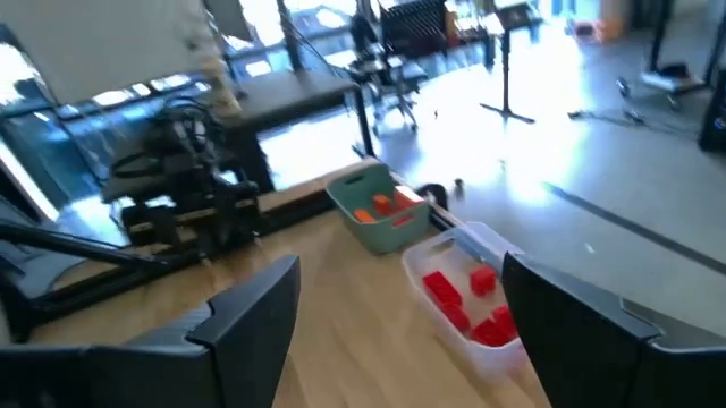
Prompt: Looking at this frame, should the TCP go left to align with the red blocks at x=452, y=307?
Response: No

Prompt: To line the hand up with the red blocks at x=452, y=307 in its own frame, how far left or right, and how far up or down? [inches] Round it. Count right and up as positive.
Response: [4, -10]

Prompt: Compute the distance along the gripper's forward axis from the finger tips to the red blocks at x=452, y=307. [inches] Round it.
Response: 13

